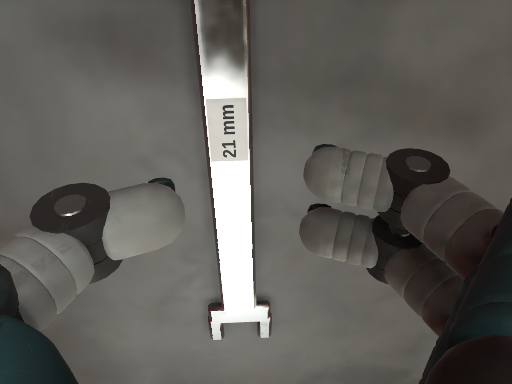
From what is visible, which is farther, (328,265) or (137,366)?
(137,366)

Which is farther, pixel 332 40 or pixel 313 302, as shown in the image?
pixel 313 302

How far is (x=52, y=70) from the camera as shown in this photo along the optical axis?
16.7cm

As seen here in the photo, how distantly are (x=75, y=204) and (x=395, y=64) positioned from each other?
0.426ft

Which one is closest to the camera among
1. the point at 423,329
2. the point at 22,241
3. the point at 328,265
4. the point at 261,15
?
the point at 22,241

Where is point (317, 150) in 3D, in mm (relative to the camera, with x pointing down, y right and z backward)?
(-12, 18, -123)

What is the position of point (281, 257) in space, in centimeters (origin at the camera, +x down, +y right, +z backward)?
(3.6, 1.4, -23.9)

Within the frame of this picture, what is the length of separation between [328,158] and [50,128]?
0.127 metres

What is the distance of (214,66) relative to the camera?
0.163m

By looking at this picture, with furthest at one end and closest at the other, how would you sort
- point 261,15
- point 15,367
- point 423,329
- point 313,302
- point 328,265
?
point 423,329, point 313,302, point 328,265, point 261,15, point 15,367

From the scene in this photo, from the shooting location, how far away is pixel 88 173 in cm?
19.8

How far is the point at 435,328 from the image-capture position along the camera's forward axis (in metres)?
0.111

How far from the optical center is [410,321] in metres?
0.283

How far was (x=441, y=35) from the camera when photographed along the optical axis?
0.541ft

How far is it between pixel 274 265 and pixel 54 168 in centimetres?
12.4

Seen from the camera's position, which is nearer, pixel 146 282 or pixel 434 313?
pixel 434 313

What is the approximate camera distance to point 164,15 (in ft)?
0.512

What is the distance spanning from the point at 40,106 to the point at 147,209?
0.302 feet

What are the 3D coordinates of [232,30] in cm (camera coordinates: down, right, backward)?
(-5.8, -0.8, -15.5)

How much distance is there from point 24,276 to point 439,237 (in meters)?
0.096

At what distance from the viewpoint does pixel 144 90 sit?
0.174m

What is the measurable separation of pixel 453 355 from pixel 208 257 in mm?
195

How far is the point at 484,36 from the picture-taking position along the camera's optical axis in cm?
16.6
